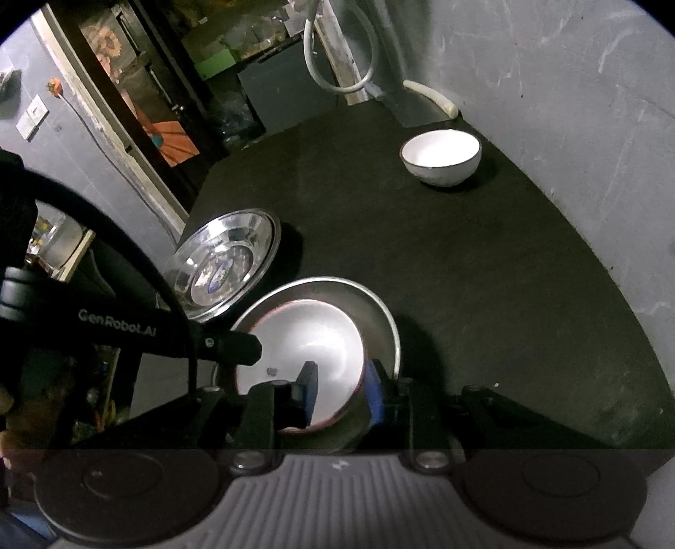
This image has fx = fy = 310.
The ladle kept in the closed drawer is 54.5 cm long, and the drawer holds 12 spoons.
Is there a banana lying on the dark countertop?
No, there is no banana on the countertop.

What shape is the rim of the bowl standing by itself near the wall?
Round

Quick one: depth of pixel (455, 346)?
roughly 20.9 centimeters

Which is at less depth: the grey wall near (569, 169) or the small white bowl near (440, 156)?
the grey wall

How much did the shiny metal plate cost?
Can't tell from the photo.

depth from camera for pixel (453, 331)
roughly 21.6 centimeters

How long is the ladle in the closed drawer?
The ladle is 54.5 cm long.

